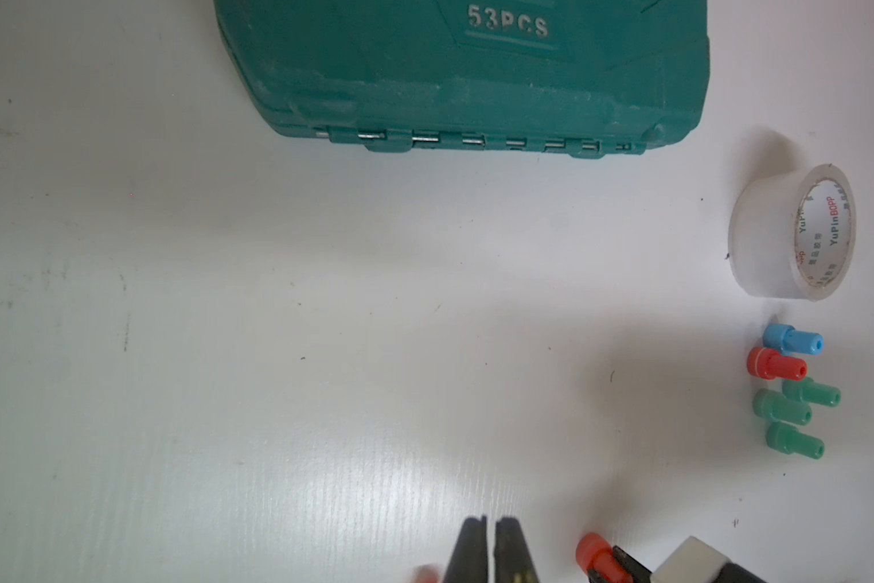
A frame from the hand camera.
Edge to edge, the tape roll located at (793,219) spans eleven centimetres.
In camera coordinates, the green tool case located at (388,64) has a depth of fifteen centimetres.
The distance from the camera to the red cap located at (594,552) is twenty-seven centimetres.
